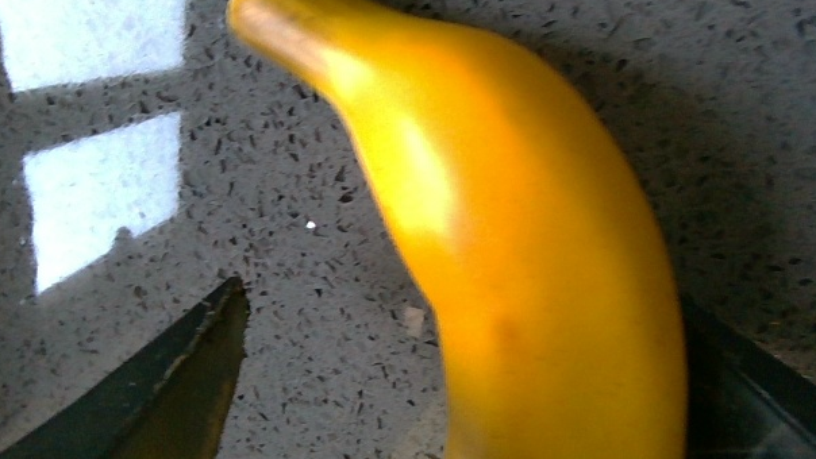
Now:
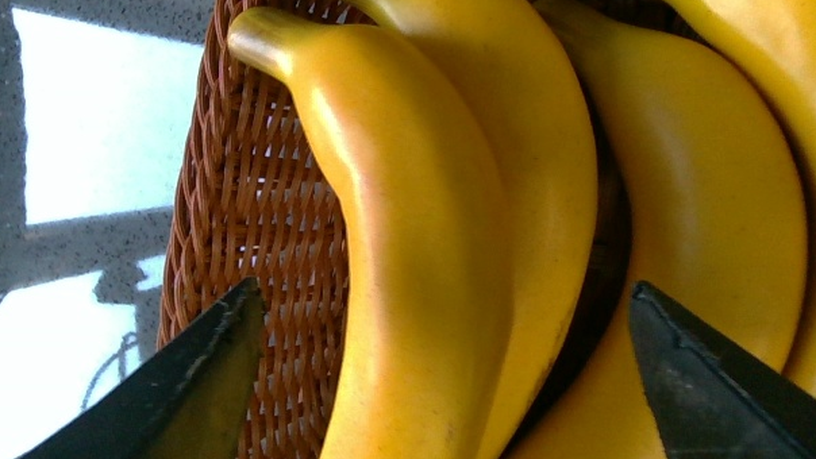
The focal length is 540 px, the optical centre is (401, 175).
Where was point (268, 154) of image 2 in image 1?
out of view
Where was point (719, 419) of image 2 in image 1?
on the gripper
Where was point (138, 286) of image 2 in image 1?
out of view
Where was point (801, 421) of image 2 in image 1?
on the gripper
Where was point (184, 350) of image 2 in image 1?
on the gripper
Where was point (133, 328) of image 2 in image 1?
out of view
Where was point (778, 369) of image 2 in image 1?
on the gripper
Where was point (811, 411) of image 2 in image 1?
on the gripper
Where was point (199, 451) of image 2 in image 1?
on the gripper
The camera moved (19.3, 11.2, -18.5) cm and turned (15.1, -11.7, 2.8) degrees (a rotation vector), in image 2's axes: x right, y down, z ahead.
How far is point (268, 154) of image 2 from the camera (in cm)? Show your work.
Same point in image 1: out of view, so can't triangulate
Depth ≈ 18.0 cm
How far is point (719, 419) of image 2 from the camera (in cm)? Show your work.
Same point in image 1: it moves with the camera, so can't triangulate
Depth ≈ 7.5 cm
